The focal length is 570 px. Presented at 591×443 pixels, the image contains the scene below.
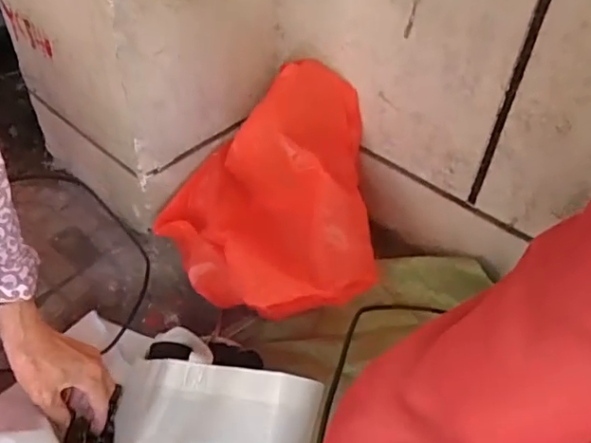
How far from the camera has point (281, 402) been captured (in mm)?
503

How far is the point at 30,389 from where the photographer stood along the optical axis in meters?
0.532

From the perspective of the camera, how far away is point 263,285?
61.1 centimetres

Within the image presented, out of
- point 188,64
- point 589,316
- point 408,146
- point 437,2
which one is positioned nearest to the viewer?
point 589,316

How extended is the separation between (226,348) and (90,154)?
13.57 inches

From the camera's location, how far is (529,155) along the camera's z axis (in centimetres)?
62.1

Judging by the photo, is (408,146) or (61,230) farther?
(61,230)

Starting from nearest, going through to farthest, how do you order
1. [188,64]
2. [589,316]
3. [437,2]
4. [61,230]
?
1. [589,316]
2. [437,2]
3. [188,64]
4. [61,230]

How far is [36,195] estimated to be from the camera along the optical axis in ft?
2.833

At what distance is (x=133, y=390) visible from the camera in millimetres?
620

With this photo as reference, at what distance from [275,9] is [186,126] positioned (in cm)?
18.1

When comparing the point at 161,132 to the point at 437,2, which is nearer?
the point at 437,2

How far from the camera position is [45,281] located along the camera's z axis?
772mm

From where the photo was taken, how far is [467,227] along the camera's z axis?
723 millimetres

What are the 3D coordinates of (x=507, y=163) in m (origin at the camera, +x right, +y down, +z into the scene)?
(0.225, -0.063, 0.645)

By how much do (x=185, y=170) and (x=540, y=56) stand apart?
0.434m

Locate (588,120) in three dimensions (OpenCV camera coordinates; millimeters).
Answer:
(268, -93, 563)

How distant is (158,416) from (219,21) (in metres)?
0.436

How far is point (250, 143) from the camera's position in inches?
27.00

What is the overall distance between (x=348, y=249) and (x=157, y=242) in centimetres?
29.5

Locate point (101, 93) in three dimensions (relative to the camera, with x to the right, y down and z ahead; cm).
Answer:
(-23.0, -15.2, 65.5)

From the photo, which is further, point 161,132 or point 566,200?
point 161,132

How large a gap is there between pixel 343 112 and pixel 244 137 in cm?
12.8
